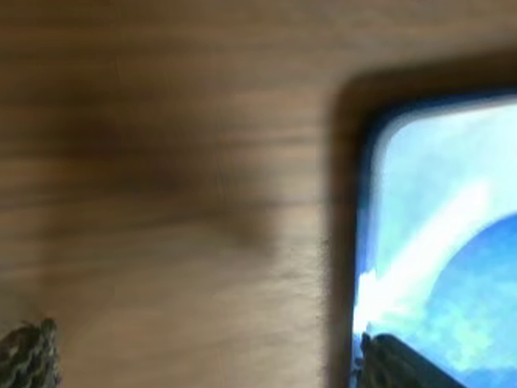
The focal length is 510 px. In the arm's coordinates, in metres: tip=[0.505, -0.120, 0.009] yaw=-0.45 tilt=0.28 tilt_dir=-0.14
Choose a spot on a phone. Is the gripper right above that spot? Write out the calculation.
Phone: at (509, 183)
Spot straight below the gripper: (194, 312)
Gap right in the image ≈ 0.063 m
Gap up in the image ≈ 0.028 m
Image right, in the arm's axes = (cos(yaw), sin(yaw)) = (cos(-0.45), sin(-0.45)) = (0.900, -0.435)
Image up, in the arm's axes = (-sin(yaw), cos(yaw)) = (0.435, 0.900)
Move = gap right × image right + gap up × image up = 0.063 × (0.900, -0.435) + 0.028 × (0.435, 0.900) = (0.069, -0.002) m
New position = tip + move = (0.505, -0.120) + (0.069, -0.002) = (0.574, -0.122) m
Distance to move = √(0.069² + (-0.002)²) = 0.069 m
Lined up (within 0.02 m)? 0.069 ≥ 0.02, so no
